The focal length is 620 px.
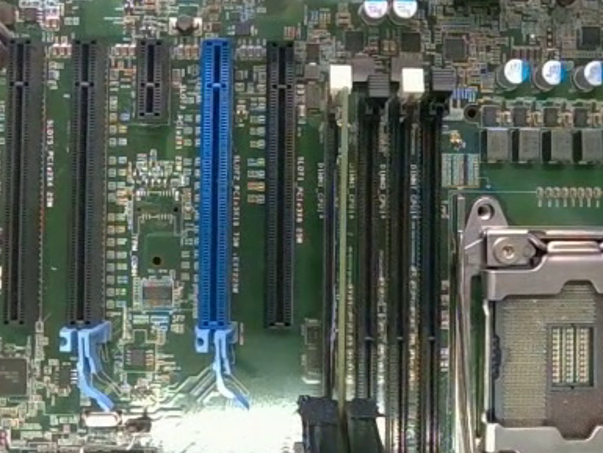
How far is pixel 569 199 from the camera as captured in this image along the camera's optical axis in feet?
0.663

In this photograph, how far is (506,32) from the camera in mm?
200

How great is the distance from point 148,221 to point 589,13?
162mm

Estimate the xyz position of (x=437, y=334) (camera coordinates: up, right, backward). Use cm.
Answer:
(-3.5, 4.4, -20.0)

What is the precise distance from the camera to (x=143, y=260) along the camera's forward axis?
0.658ft

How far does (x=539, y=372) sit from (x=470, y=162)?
2.82 inches

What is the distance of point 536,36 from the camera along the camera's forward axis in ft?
0.657

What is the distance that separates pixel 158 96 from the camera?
19.6 centimetres

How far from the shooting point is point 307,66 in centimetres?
19.9

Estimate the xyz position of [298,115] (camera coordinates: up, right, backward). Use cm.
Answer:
(3.6, -0.1, -19.9)

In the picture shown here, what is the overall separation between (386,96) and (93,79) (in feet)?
0.308

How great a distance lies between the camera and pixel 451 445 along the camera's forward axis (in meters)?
0.203

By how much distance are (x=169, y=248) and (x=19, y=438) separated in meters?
0.077

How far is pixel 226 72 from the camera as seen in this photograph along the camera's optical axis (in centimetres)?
19.3

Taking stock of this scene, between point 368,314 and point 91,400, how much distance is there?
0.093 metres

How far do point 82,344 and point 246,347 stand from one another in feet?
0.165

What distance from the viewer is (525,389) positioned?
7.92 inches

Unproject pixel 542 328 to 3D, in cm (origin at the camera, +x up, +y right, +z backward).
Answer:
(-3.3, 7.8, -20.1)
